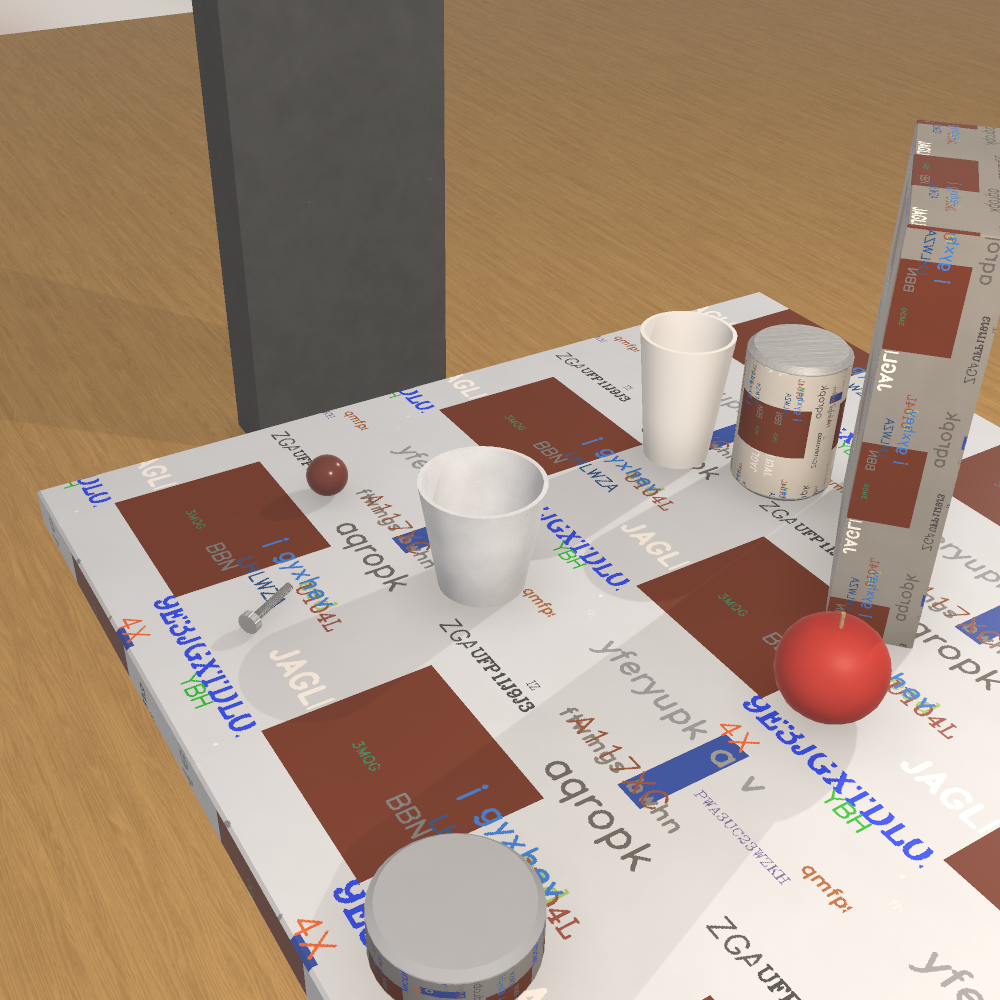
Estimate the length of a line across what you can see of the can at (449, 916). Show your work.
True span: about 8.3 cm
Edges: (364, 916), (545, 916)
Apparent span = 545 - 364 = 181 px
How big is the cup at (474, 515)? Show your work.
True span: about 10.4 cm
Edges: (454, 601), (491, 446)
Apparent span = sqrt((491 - 454)^2 + (601 - 446)^2) = 159 px
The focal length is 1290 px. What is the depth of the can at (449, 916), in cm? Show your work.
Depth = focal length * true span / apparent span = 1290 * 8.3 / 181 = 59.2 cm
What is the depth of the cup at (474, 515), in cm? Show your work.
Depth = focal length * true span / apparent span = 1290 * 10.4 / 159 = 84.4 cm
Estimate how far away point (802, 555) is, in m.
0.883
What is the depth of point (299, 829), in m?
0.675
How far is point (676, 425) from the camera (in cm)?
94.5
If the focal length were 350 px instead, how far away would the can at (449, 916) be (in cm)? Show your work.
Depth = focal length * true span / apparent span = 350 * 8.3 / 181 = 16.0 cm
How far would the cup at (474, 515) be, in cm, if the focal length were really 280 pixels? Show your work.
Depth = focal length * true span / apparent span = 280 * 10.4 / 159 = 18.3 cm
